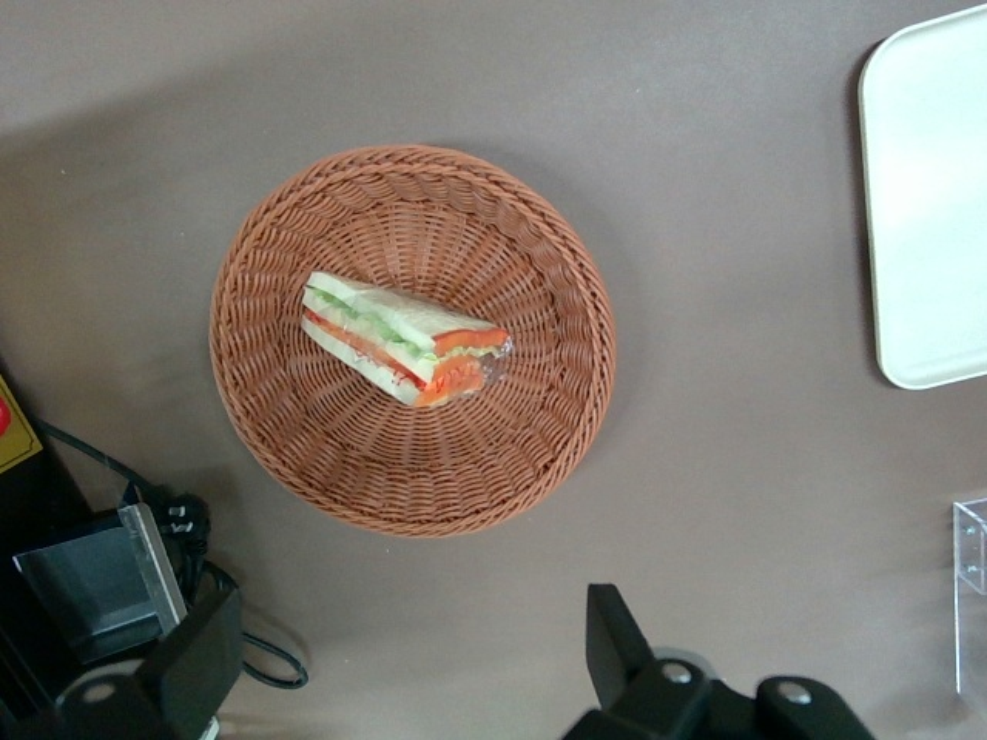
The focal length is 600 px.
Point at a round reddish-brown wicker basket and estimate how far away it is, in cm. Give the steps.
Position in the image: (429, 222)
Opposite edges: (212, 341), (614, 341)
Size in pixels = 614 - 212 = 402 px
Real size ~ 29.3 cm
Distance = focal length * real size / size in pixels = 600 * 29.3 / 402 = 43.7 cm
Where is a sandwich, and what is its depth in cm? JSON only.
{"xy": [426, 353], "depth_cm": 35.6}
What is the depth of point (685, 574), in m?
0.55
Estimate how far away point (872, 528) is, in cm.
52.8
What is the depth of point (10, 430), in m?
0.47
